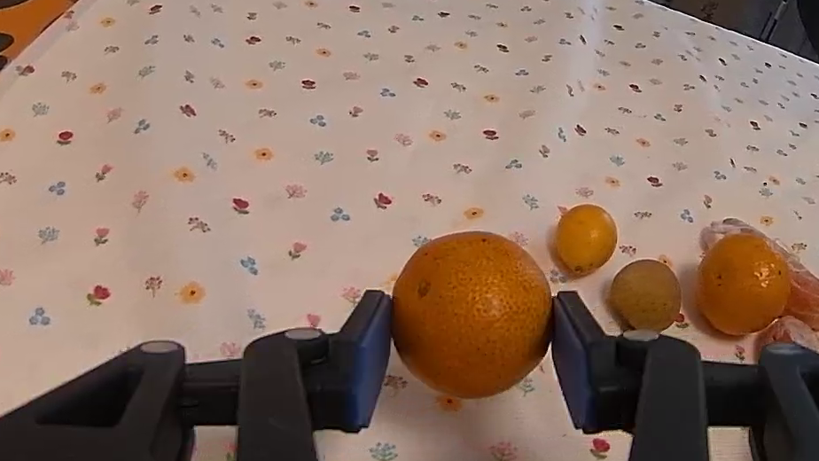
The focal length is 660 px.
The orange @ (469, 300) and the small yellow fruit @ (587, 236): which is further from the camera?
the small yellow fruit
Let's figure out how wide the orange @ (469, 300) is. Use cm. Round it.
about 4 centimetres
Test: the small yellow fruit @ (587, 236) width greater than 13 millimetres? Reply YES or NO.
YES
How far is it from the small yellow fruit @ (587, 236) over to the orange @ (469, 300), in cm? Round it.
about 12 centimetres
